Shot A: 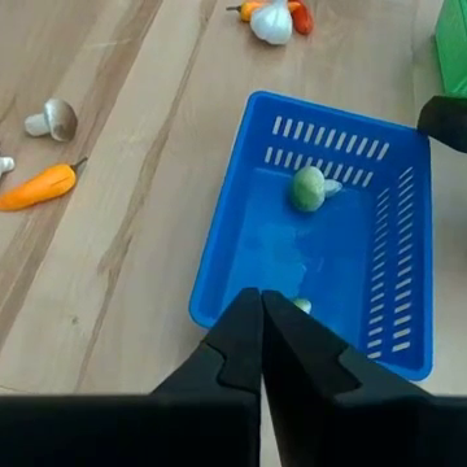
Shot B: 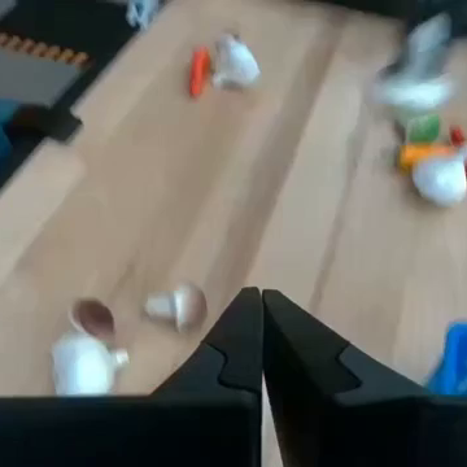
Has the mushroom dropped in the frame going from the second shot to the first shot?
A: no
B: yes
A
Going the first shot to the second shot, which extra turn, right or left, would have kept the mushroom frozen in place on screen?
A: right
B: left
A
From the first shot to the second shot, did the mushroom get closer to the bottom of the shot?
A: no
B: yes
B
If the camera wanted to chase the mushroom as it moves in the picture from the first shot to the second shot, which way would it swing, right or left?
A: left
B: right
B
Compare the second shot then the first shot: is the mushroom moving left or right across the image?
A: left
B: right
A
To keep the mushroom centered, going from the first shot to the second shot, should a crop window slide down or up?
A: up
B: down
B
